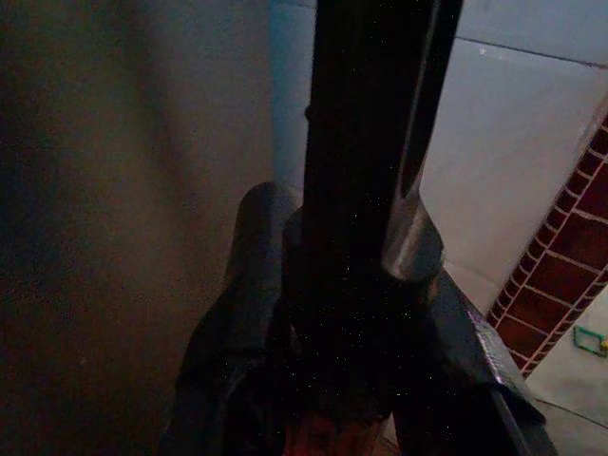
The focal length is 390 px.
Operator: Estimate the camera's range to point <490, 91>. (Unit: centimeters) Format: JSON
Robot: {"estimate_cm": 31.3}
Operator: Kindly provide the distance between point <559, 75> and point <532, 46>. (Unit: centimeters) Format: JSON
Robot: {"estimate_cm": 2.9}
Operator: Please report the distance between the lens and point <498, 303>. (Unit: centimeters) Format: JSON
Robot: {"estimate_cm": 40.8}
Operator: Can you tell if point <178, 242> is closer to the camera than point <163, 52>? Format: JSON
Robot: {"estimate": false}
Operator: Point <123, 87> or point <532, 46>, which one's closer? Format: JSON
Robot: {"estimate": "point <123, 87>"}
